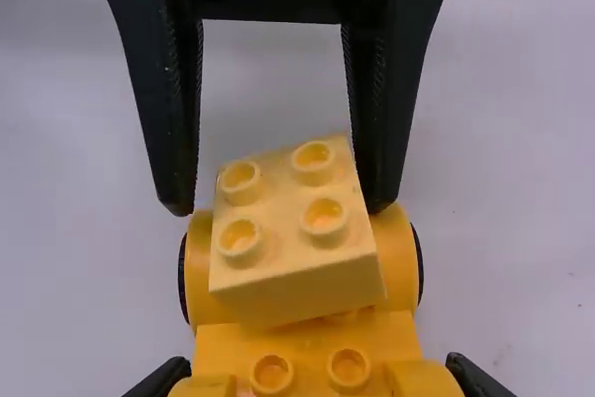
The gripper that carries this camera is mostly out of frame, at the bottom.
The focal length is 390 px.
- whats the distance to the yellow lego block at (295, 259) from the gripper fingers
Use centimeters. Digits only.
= 3.7
